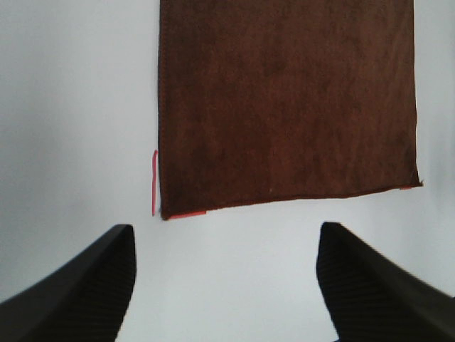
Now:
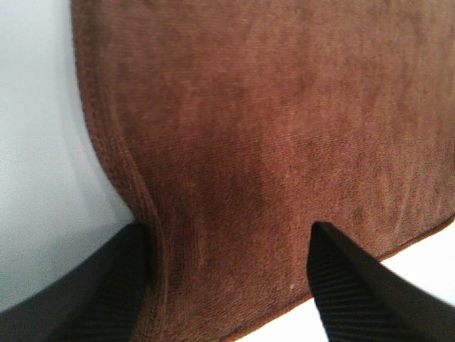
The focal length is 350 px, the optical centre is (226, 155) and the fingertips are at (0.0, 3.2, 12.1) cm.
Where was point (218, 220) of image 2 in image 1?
[226, 132]
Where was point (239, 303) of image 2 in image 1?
[238, 187]
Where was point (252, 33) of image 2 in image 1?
[248, 32]
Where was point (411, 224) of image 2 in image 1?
[359, 180]
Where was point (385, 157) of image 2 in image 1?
[336, 127]
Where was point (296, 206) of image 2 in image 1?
[274, 140]
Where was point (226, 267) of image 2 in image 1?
[231, 162]
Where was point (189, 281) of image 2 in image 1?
[209, 160]
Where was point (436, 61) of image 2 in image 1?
[374, 71]
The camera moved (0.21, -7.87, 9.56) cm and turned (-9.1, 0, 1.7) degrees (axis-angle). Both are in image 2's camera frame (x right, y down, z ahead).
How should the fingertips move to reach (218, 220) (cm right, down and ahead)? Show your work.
Same point in image 1: (226, 132)
Lens distortion: small
Without the rotation = (226, 132) rotated by (9.1, 0, -1.7) degrees = (224, 75)
Parallax in y = 75 - 220 = -145 px
Pixels from centre = 75 - 155 = -80 px
Depth = (focal length * move down - pixels from centre * move ahead) / parallax = (350 * (-7.87) - (-80) * 9.56) / (-145) = (-2754.5 - (-764.8)) / (-145) = -1989.7 / (-145) = 13.7 cm
Right of the camera = (x - centre x) * depth / focal length = (218 - 226) * 13.7 / 350 = -0.3 cm
Down from the camera = (y - centre y) * depth / focal length = (220 - 155) * 13.7 / 350 = 2.5 cm
Offset = (right, down, depth) - fingertips = (-0.3, 2.5, 13.7) - (0.0, 3.2, 12.1) = (-0.3, -0.7, 1.6) cm
Between the fingers? no
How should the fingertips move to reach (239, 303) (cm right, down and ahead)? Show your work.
Same point in image 1: (238, 187)
Lens distortion: small
Without the rotation = (238, 187) rotated by (9.1, 0, -1.7) degrees = (238, 131)
Parallax in y = 131 - 303 = -172 px
Pixels from centre = 131 - 155 = -24 px
Depth = (focal length * move down - pixels from centre * move ahead) / parallax = (350 * (-7.87) - (-24) * 9.56) / (-172) = (-2754.5 - (-229.44)) / (-172) = -2525.06 / (-172) = 14.7 cm
Right of the camera = (x - centre x) * depth / focal length = (239 - 226) * 14.7 / 350 = 0.5 cm
Down from the camera = (y - centre y) * depth / focal length = (303 - 155) * 14.7 / 350 = 6.2 cm
Offset = (right, down, depth) - fingertips = (0.5, 6.2, 14.7) - (0.0, 3.2, 12.1) = (0.5, 3.0, 2.6) cm
Between the fingers? no
